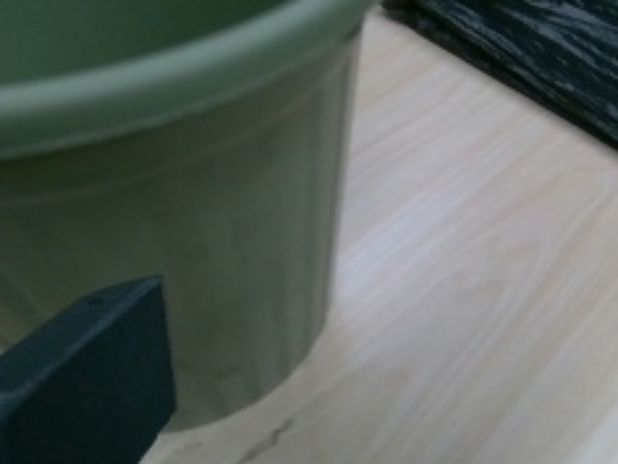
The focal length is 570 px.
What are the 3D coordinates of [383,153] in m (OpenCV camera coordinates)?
(0.052, -0.054, 0.392)

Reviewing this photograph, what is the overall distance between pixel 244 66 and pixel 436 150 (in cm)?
28.1

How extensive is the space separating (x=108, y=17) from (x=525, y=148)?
268 mm

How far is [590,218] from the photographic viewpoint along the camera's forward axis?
0.34m

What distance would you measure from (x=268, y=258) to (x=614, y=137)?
0.987 ft

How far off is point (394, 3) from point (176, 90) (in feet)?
1.46

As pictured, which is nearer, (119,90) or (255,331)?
(119,90)

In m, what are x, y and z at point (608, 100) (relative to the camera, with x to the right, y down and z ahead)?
(0.227, -0.100, 0.407)

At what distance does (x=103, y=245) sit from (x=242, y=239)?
40 mm

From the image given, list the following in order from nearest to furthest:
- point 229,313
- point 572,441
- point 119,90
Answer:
1. point 119,90
2. point 229,313
3. point 572,441

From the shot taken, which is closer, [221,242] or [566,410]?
[221,242]

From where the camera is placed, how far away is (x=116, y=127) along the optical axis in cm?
12.1

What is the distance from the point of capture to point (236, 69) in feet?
0.42

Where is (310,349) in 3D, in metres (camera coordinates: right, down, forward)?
(0.001, 0.060, 0.291)

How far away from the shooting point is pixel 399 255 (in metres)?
0.33

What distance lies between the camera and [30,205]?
14.0cm

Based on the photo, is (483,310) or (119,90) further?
(483,310)

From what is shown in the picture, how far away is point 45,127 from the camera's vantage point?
4.53 inches

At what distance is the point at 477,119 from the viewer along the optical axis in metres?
0.41

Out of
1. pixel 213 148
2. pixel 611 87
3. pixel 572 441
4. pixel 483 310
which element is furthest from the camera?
pixel 611 87

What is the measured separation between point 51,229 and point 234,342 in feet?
0.30

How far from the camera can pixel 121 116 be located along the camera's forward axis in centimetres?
12.0

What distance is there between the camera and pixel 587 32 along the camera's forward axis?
1.563ft
